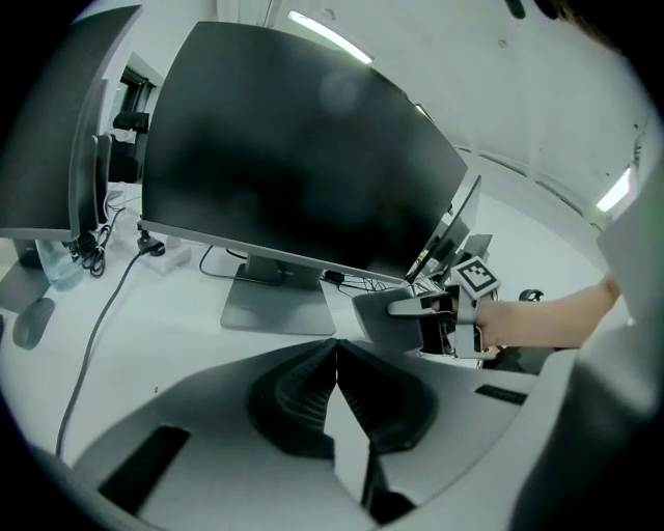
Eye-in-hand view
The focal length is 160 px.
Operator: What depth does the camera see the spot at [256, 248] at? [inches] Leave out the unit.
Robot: 9.0
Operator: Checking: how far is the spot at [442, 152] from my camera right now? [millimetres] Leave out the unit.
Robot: 219
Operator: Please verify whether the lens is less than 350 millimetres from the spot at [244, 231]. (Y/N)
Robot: Y
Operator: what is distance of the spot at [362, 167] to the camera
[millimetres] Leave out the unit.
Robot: 207
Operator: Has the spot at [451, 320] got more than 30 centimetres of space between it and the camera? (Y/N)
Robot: N
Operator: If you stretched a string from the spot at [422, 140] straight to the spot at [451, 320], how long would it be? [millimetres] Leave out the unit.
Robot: 295
